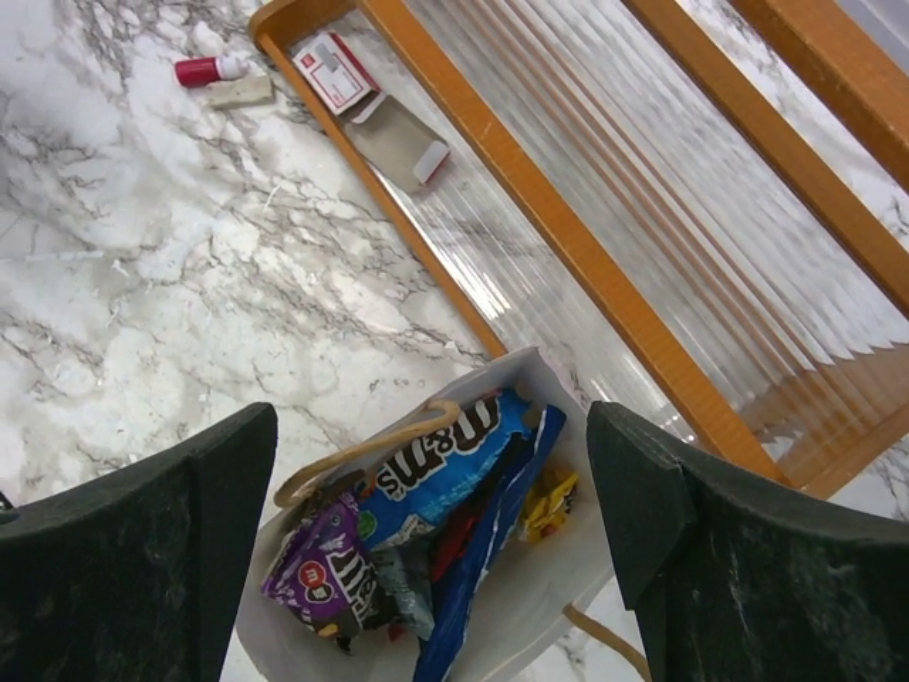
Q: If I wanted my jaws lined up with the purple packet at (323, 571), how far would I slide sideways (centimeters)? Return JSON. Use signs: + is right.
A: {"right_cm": -4.8}
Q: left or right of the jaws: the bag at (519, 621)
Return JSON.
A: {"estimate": "right"}
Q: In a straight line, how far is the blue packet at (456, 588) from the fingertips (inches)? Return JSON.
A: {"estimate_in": 4.9}
